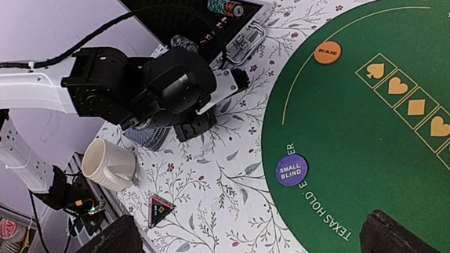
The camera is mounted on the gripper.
<question>Give me the width of the orange button, please. No need to be exact.</question>
<answer>roughly 47 millimetres</answer>
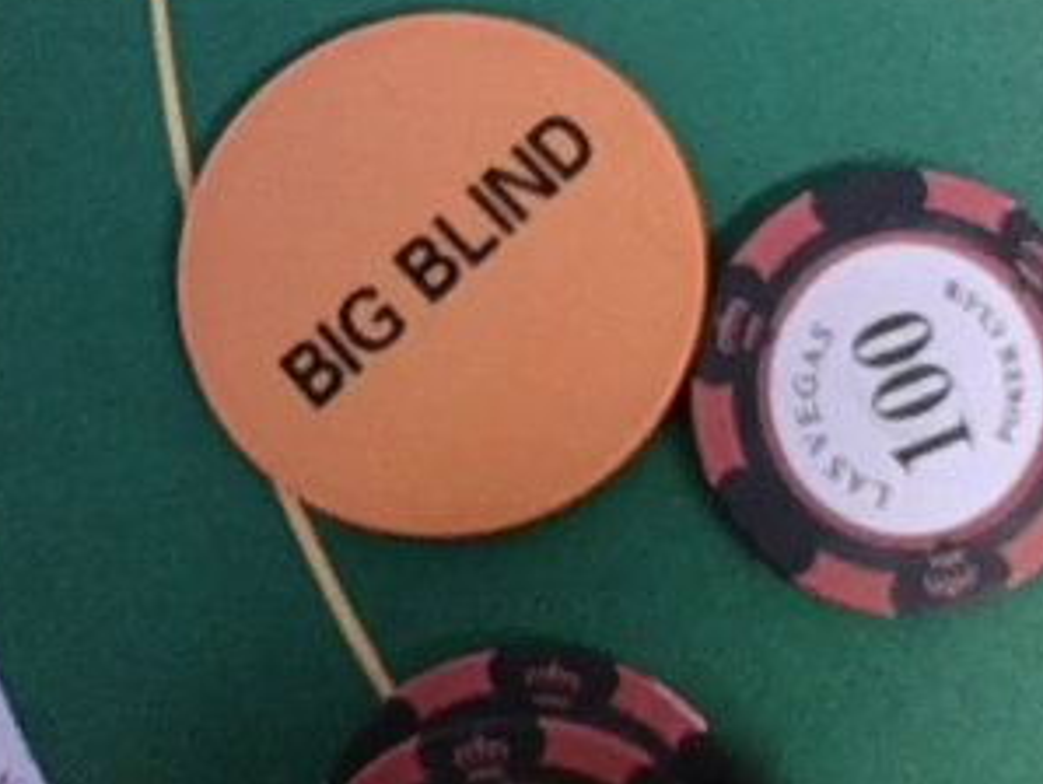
<question>Give me the width of the orange BIG BLIND button, please. No need to be exact.</question>
<answer>roughly 49 millimetres</answer>
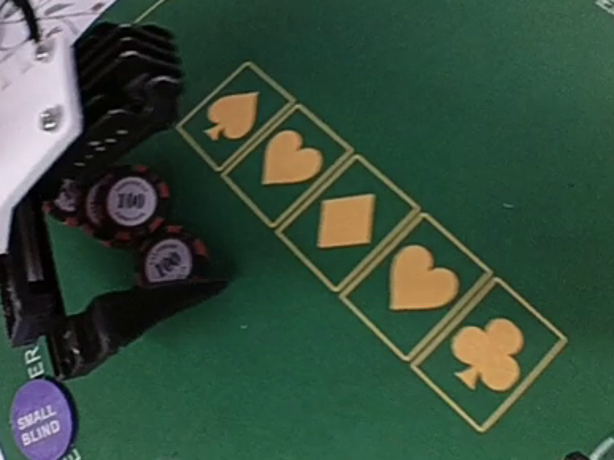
<question>Give me the width of the card seen at (497,346), please. No need to be exact.</question>
<answer>roughly 56 millimetres</answer>
